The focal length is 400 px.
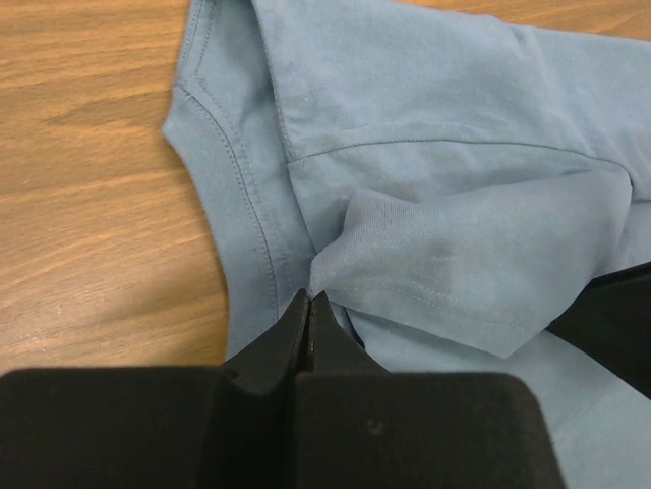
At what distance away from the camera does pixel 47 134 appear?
15.8 cm

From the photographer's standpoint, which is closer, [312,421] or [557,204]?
[312,421]

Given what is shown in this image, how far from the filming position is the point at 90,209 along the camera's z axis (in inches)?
6.28

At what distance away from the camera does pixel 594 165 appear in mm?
234

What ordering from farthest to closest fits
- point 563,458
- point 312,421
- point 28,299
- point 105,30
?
point 563,458, point 105,30, point 28,299, point 312,421

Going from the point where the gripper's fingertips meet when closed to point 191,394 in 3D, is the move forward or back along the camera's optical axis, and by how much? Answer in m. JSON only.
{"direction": "back", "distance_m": 0.117}

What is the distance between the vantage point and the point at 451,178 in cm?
20.7

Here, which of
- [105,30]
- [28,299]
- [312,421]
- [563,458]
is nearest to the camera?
[312,421]

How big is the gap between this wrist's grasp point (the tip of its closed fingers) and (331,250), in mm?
23

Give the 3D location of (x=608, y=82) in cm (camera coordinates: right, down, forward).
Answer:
(18.9, -11.3, 26.5)

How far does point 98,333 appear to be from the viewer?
155 mm

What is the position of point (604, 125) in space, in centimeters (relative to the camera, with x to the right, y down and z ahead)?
(17.5, -7.8, 24.9)

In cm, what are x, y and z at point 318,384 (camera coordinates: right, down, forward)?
(-0.1, 1.1, 3.2)

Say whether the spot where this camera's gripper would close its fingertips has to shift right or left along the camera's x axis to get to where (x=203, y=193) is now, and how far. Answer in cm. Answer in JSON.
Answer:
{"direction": "left", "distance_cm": 4.7}

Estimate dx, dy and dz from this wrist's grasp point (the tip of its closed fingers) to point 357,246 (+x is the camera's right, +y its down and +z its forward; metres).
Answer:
(0.018, -0.020, 0.008)

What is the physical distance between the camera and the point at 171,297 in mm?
165

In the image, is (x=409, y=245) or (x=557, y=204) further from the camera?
(x=557, y=204)

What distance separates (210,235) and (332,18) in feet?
0.386

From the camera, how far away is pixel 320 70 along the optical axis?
18.2 cm

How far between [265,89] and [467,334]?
14.7cm

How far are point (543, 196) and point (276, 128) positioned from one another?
0.130 m

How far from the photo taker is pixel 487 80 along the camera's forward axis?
21.0 centimetres

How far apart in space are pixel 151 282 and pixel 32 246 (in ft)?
0.148

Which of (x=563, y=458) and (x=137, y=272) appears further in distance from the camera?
(x=563, y=458)

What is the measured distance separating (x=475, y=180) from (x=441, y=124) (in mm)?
35

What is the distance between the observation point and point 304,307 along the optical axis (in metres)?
0.125

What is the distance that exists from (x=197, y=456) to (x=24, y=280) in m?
0.156
